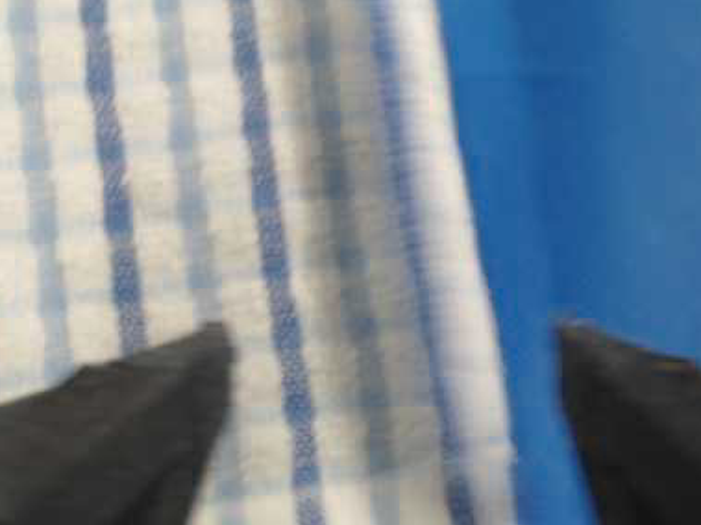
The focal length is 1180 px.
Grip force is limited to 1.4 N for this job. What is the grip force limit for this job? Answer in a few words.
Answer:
1.4 N
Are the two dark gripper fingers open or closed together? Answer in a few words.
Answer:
open, spread apart
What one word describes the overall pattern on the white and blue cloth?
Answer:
checked
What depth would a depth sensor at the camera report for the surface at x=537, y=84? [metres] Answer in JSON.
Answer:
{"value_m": 0.212}
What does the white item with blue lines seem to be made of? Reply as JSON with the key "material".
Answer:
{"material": "fabric"}
